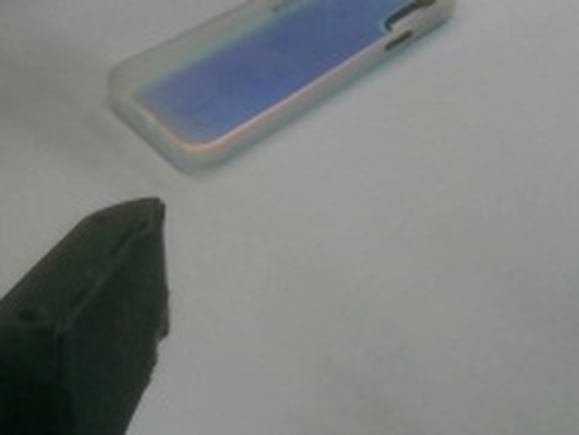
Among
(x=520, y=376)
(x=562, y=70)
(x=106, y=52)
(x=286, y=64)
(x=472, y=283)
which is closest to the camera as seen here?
(x=520, y=376)

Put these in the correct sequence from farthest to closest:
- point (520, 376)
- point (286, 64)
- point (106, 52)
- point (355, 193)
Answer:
1. point (106, 52)
2. point (286, 64)
3. point (355, 193)
4. point (520, 376)

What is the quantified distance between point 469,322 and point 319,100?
113 mm

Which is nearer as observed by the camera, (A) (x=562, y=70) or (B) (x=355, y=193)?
(B) (x=355, y=193)

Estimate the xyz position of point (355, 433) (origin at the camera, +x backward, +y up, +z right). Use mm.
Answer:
(-172, -57, 18)

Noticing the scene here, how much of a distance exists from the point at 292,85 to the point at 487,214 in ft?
0.327

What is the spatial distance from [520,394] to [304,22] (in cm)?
19.2

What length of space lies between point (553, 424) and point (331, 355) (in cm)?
6.1

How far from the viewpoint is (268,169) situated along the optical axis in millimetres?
238

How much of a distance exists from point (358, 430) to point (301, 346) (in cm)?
3.0

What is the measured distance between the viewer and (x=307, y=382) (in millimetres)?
183

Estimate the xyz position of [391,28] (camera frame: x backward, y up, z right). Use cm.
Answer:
(-28.2, 8.3, 4.5)

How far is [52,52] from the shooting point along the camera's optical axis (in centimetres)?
30.7

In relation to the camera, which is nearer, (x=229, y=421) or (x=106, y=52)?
(x=229, y=421)

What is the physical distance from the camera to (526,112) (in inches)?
9.40

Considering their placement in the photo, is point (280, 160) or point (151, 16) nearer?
point (280, 160)

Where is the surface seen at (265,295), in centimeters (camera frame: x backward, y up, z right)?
(-20.4, -2.4, -0.7)

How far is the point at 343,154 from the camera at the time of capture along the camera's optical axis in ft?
0.782

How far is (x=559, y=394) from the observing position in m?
0.170

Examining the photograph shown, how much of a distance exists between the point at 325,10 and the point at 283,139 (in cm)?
8.6

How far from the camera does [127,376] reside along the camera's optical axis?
8.4 cm

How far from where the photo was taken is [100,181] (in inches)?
9.69

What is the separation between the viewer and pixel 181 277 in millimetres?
213
